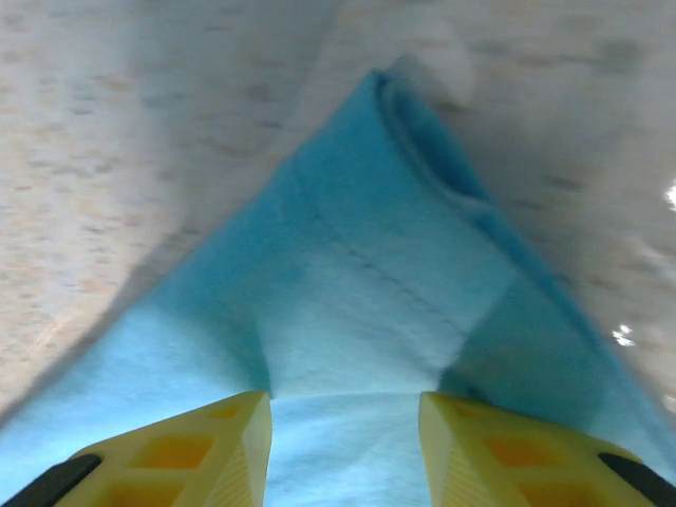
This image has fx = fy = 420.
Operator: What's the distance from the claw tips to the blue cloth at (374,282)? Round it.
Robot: about 3 cm
